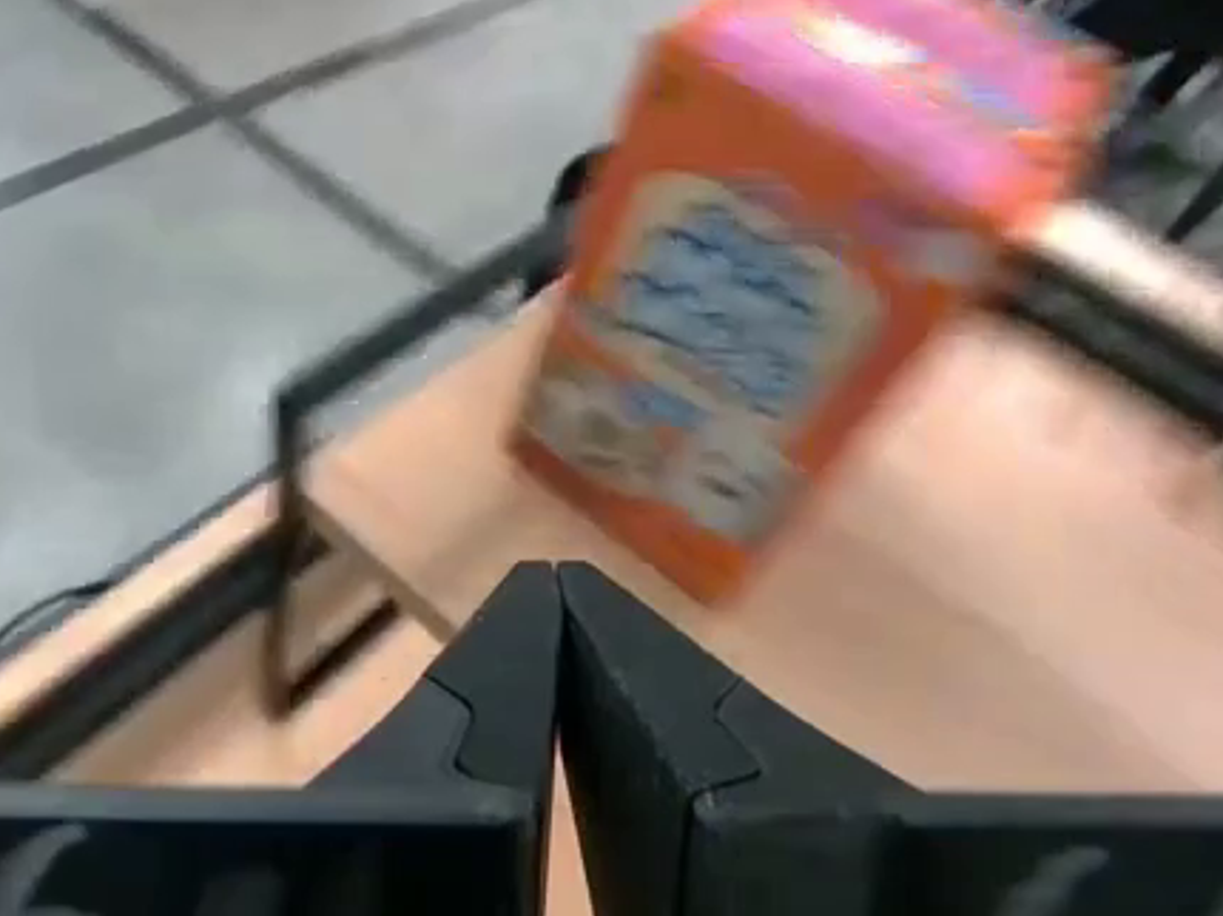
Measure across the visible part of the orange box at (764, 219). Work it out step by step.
Actual size: about 6.9 cm
Edge pixels: (626, 111), (924, 345)
Size in the image = sqrt((924 - 626)^2 + (345 - 111)^2) = 379 px
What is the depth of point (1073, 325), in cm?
59.6
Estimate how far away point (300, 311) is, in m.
1.654
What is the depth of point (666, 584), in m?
0.238
